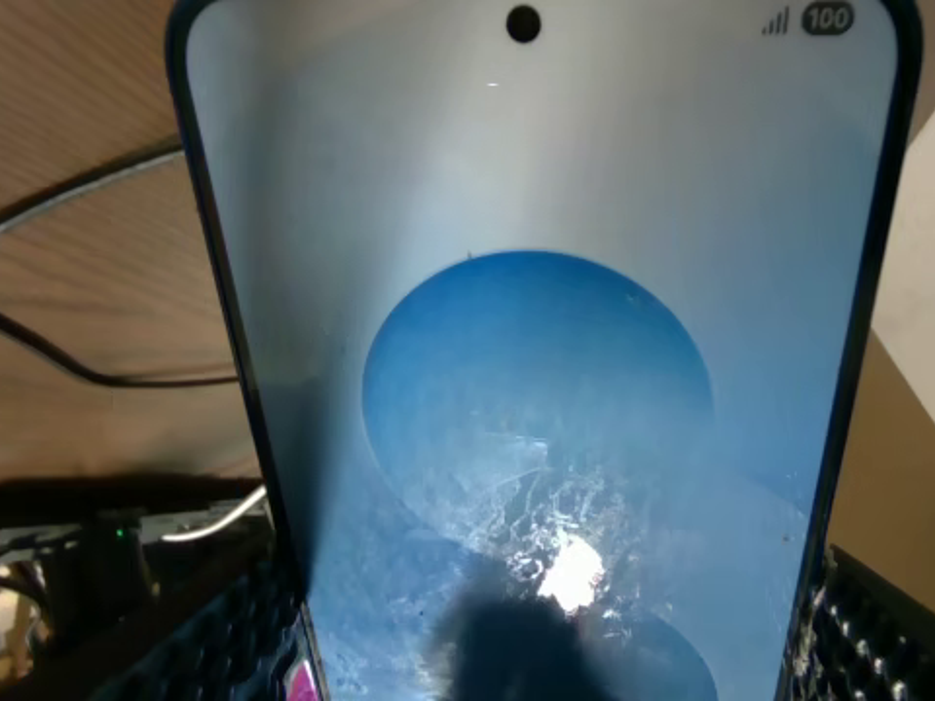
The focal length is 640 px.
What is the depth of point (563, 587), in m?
0.086
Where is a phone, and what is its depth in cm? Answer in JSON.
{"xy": [544, 195], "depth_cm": 6.8}
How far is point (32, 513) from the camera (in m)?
0.434
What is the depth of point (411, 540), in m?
0.084
